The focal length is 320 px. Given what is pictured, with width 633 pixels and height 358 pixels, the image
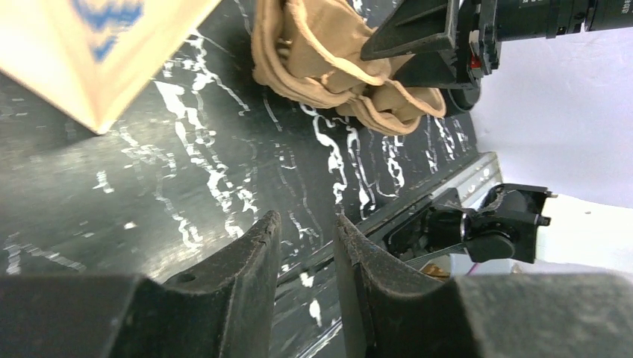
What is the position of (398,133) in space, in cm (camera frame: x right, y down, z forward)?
(9.7, -5.3, 35.6)

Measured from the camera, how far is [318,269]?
34.0 cm

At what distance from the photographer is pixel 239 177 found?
289 mm

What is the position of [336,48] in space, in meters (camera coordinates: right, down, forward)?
(0.025, -0.133, 0.320)

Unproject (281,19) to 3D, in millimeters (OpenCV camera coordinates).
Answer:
(-23, -130, 256)

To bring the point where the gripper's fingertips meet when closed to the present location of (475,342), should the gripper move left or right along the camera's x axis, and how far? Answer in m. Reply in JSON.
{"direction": "right", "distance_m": 0.019}

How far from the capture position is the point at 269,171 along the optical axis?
0.310 m

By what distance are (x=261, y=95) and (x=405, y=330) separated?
0.951 ft

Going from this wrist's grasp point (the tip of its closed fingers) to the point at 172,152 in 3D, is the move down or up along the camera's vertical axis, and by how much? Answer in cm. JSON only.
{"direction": "up", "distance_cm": 4.1}

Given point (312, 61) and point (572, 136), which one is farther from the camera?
point (572, 136)

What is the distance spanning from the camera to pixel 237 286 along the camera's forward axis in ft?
0.230

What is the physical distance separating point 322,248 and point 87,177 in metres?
0.221

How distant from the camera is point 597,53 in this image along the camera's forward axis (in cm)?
49.0

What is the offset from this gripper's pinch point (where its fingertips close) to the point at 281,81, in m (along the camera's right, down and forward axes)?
(-0.021, -0.099, 0.112)

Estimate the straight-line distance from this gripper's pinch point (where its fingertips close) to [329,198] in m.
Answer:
0.209

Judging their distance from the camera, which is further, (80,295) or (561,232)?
(561,232)

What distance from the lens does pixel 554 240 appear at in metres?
0.331

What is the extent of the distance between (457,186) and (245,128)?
0.405 m

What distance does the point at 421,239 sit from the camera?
1.458 ft

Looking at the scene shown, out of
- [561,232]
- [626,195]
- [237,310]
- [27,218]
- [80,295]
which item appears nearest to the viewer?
[80,295]

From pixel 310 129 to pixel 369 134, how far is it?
9.8 cm

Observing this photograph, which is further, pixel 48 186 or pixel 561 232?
pixel 561 232

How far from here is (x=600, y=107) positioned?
510 mm

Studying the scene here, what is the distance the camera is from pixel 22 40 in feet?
0.643

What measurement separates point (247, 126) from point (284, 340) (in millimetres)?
205

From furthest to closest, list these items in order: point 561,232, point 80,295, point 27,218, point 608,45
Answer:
point 608,45 > point 561,232 > point 27,218 > point 80,295

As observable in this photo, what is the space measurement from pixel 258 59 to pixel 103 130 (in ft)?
0.411
